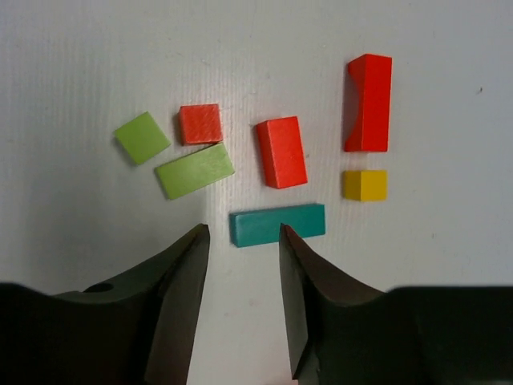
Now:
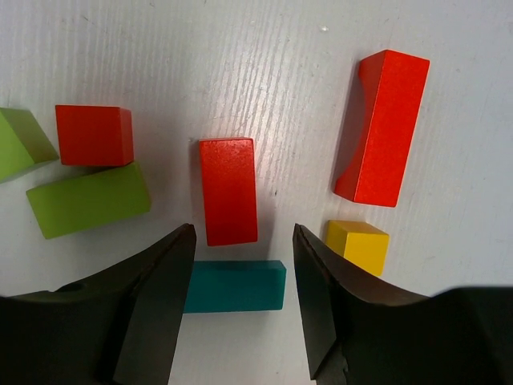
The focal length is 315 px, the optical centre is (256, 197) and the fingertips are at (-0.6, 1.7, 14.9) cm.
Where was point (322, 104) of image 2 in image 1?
[329, 93]
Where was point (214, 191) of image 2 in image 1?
[276, 153]
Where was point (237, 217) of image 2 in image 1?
[292, 168]
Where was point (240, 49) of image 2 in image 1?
[274, 64]
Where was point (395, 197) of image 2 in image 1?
[386, 146]
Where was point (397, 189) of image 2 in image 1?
[386, 141]
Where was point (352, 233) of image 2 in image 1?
[364, 172]
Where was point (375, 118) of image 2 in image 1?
[366, 96]
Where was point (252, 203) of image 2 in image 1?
[301, 158]
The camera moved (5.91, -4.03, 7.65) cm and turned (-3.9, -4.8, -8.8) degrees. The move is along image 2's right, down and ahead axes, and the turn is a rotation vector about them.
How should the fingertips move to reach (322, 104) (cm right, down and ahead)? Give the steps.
Same point in image 1: (329, 93)
Lens distortion: small
With the camera's turn undone = (329, 93) rotated by (3.9, 4.8, 8.8) degrees = (377, 81)
Disparity in x = 377 − 322 = 55 px
Pixels from centre = 377 − 256 = 121 px
Depth = (focal length × move right − pixels from centre × move ahead) / disparity = (315 × 5.91 − 121 × 7.65) / 55 = (1861.65 − 925.65) / 55 = 936 / 55 = 17.0 cm
Right of the camera = (x − centre x) × depth / focal length = (322 − 256) × 17.0 / 315 = 3.6 cm
Down from the camera = (y − centre y) × depth / focal length = (104 − 197) × 17.0 / 315 = -5.0 cm
Offset = (right, down, depth) − fingertips = (3.6, -5.0, 17.0) − (-0.6, 1.7, 14.9) = (4.2, -6.7, 2.1) cm
Is that point where the fingertips would close? no
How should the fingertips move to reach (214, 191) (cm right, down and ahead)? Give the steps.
Same point in image 1: (276, 153)
Lens distortion: small
With the camera's turn undone = (276, 153) rotated by (3.9, 4.8, 8.8) degrees = (311, 136)
Disparity in x = 311 − 214 = 97 px
Pixels from centre = 311 − 256 = 55 px
Depth = (focal length × move right − pixels from centre × move ahead) / disparity = (315 × 5.91 − 55 × 7.65) / 97 = (1861.65 − 420.75) / 97 = 1440.9 / 97 = 14.9 cm
Right of the camera = (x − centre x) × depth / focal length = (214 − 256) × 14.9 / 315 = -2.0 cm
Down from the camera = (y − centre y) × depth / focal length = (191 − 197) × 14.9 / 315 = -0.3 cm
Offset = (right, down, depth) − fingertips = (-2.0, -0.3, 14.9) − (-0.6, 1.7, 14.9) = (-1.4, -2.0, 0.0) cm
Is that point where the fingertips would close? maybe
